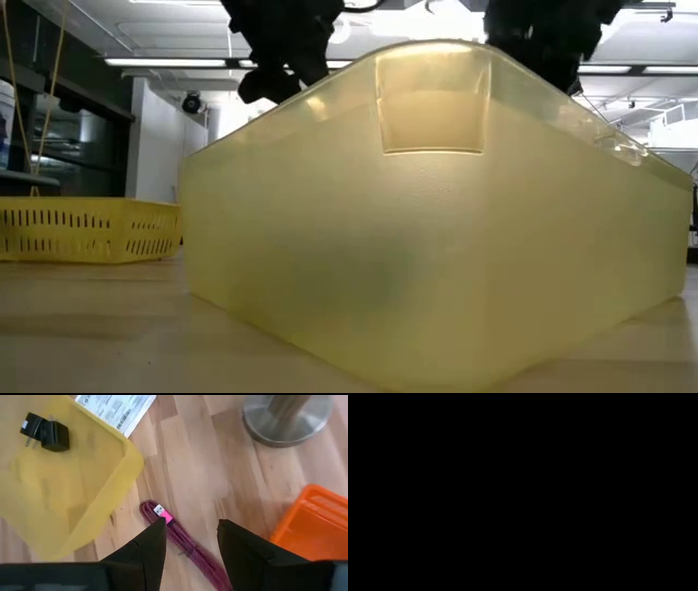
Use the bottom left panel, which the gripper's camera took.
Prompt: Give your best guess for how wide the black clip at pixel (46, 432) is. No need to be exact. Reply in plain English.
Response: The black clip at pixel (46, 432) measures 4 cm across.

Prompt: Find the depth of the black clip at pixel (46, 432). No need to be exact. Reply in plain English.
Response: The estimated depth of the black clip at pixel (46, 432) from the camera is 28 cm.

